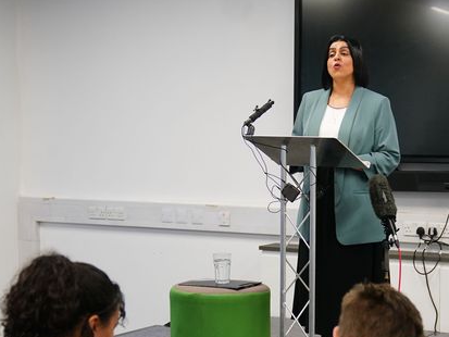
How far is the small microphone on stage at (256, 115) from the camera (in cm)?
359.6
